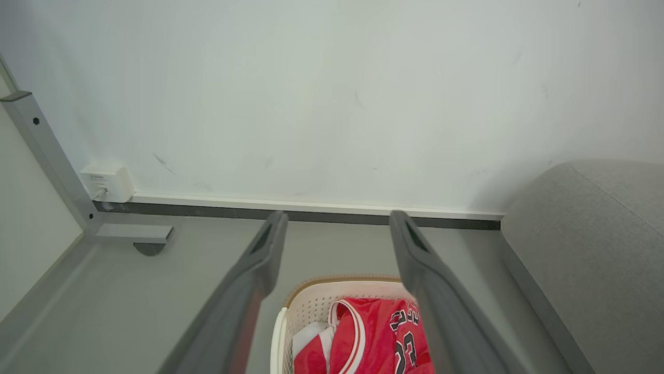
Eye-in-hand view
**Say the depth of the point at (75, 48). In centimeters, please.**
Measured from the camera, the point at (75, 48) is 47.1 centimeters away.

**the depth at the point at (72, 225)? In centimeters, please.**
The range from the camera to the point at (72, 225) is 52.5 centimeters.

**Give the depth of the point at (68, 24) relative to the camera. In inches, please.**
In camera coordinates, the point at (68, 24) has a depth of 17.5 inches.

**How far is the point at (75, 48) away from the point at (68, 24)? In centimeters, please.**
Going straight from the point at (75, 48) to the point at (68, 24) covers 4.3 centimeters.

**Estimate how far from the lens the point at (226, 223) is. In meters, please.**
Seen from the camera, the point at (226, 223) lies at a depth of 0.734 meters.

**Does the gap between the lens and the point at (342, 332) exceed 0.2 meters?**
yes

